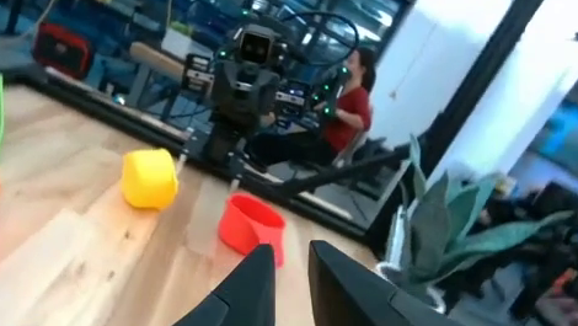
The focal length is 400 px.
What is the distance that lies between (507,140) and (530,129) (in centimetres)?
24.4

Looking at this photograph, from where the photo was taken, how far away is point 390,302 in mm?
70

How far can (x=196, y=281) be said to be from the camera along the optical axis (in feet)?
1.34

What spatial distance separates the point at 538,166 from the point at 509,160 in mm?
409

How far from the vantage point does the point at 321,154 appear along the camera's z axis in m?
2.59

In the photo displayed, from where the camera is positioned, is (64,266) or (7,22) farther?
(7,22)

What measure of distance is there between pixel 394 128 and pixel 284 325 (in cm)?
447.6

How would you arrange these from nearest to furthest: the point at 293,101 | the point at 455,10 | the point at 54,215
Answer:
the point at 54,215 → the point at 293,101 → the point at 455,10

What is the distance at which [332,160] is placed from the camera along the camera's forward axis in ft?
8.58

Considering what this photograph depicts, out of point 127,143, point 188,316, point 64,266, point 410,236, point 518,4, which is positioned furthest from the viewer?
point 518,4

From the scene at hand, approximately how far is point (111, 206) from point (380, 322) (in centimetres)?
45.8

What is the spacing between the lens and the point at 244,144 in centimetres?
82.3

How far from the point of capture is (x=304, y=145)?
2543 mm

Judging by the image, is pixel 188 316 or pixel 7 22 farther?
pixel 7 22

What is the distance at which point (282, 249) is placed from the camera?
0.60 m

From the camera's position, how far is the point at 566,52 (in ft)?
14.12

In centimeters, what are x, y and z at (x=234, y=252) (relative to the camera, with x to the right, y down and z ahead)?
(-7.2, 11.8, 51.1)

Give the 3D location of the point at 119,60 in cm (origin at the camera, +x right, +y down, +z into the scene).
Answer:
(-150.1, -90.3, 346.0)

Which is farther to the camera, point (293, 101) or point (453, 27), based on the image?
point (453, 27)

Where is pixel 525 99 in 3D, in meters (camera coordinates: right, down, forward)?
(2.480, -0.664, 4.465)

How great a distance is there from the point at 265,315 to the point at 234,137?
67.8 centimetres

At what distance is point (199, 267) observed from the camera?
17.17 inches

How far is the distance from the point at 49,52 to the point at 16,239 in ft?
11.27
